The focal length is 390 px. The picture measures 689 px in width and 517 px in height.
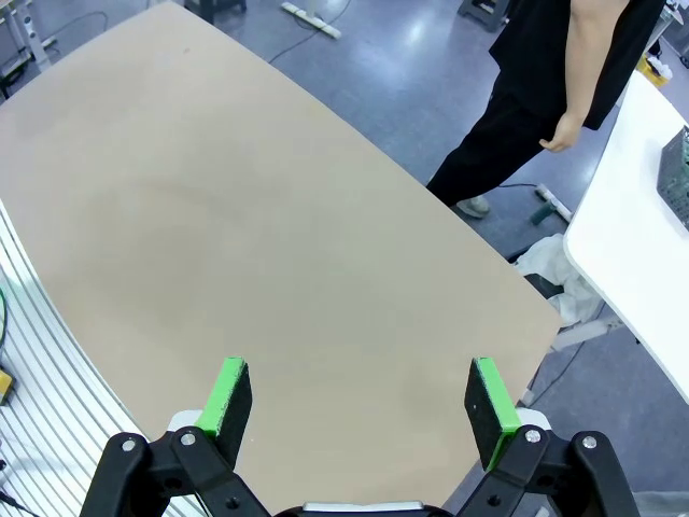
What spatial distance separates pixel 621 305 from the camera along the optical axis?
2.242ft

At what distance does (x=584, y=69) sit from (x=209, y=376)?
940mm

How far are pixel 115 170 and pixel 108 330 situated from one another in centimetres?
28.1

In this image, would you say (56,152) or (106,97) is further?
(106,97)

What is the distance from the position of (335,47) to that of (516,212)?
1410 mm

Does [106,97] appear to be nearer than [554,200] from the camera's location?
Yes

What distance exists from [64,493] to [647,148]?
1718mm

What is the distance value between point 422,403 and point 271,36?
7.415 ft

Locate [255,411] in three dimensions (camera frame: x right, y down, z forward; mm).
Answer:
(-124, 196, 496)

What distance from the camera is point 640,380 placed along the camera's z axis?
5.321 ft

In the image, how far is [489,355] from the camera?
22.99 inches

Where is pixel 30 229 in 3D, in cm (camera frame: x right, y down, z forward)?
(-55.0, -6.5, 51.6)

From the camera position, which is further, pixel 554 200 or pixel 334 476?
pixel 554 200

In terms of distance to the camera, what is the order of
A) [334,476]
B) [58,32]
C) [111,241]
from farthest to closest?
[58,32] > [111,241] > [334,476]

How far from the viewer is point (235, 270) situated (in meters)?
0.561

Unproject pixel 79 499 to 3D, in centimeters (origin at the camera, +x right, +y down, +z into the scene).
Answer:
(-48.7, 42.1, 49.4)

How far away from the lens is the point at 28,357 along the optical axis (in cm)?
56.4

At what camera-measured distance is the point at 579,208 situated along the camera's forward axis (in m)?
0.752

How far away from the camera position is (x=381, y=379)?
542 millimetres

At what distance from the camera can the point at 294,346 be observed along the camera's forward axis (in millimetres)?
538

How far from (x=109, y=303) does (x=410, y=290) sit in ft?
1.523

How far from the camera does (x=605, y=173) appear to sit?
2.680 ft

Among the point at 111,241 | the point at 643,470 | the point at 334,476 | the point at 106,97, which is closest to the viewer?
the point at 334,476
